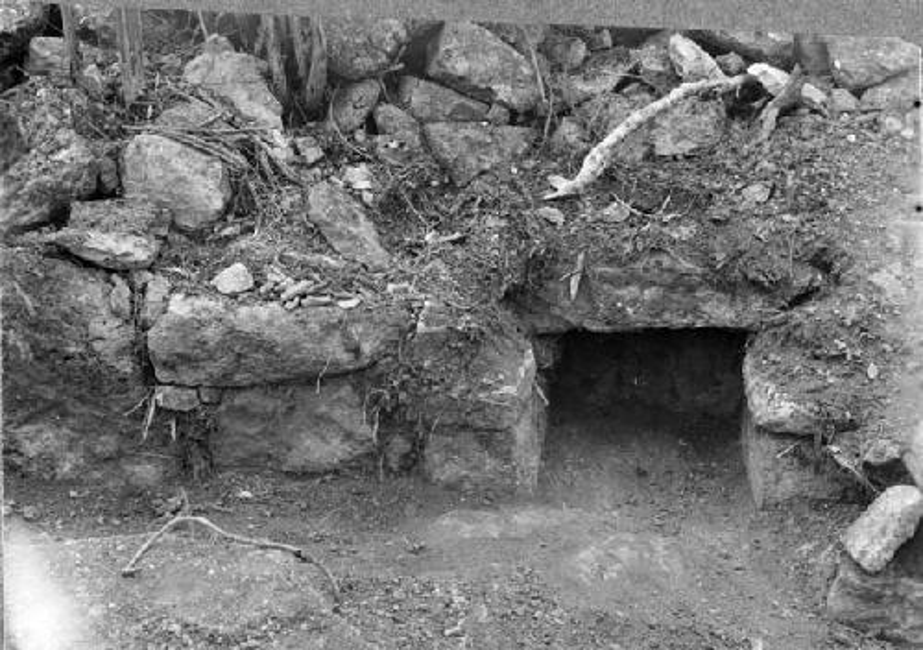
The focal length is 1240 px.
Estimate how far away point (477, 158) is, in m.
4.40
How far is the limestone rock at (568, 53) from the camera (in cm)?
460.5
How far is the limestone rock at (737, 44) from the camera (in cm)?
455.1
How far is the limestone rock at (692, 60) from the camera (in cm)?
448.0
